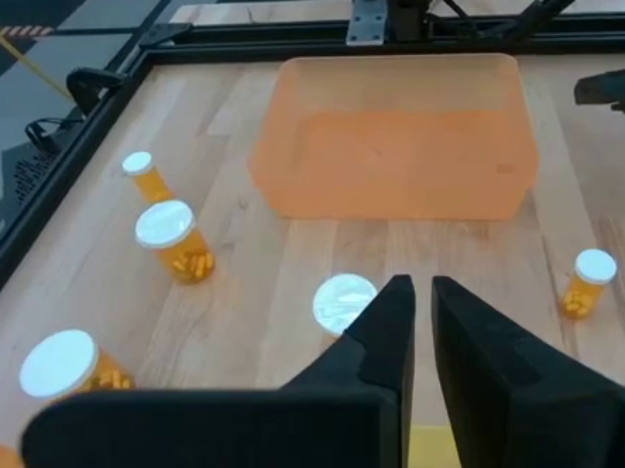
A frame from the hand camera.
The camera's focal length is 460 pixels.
How do I get the round cap at (344, 293) to the location of the small bottle at (170, 236)? Answer in camera directions: left/right, up/down, forward/back.
a) left 139 mm, down 37 mm and forward 44 mm
b) right 139 mm, up 37 mm and forward 44 mm
c) left 139 mm, up 37 mm and forward 44 mm
d) right 139 mm, down 37 mm and forward 44 mm
Answer: c) left 139 mm, up 37 mm and forward 44 mm
Please state how far the white cap at (59, 362) has to travel left/right, up/down and forward/back, in directions relative to the camera, to get to the small bottle at (170, 236).
a) right 42 mm, down 79 mm and forward 64 mm
b) right 42 mm, up 79 mm and forward 64 mm
c) left 42 mm, down 79 mm and forward 64 mm
d) left 42 mm, up 79 mm and forward 64 mm
Answer: b) right 42 mm, up 79 mm and forward 64 mm
